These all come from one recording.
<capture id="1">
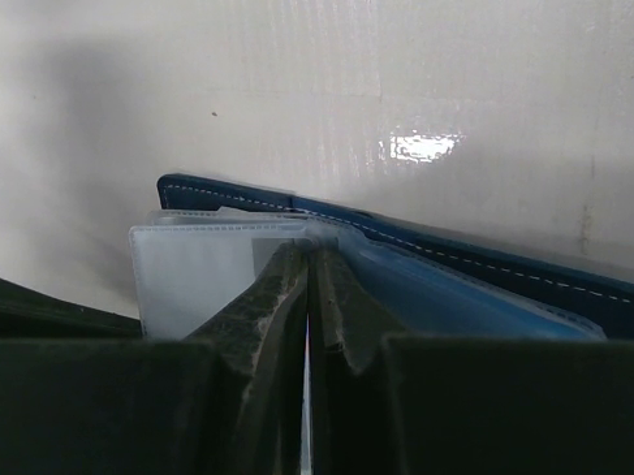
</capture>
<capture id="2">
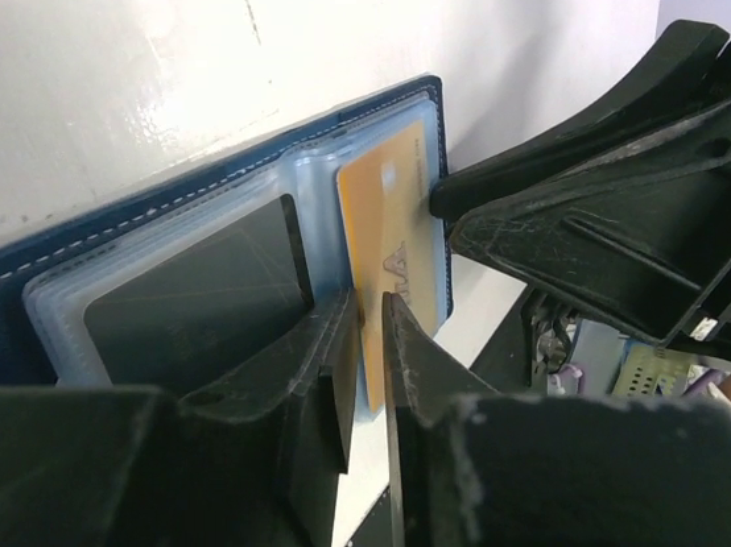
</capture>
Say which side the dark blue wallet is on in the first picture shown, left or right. Right
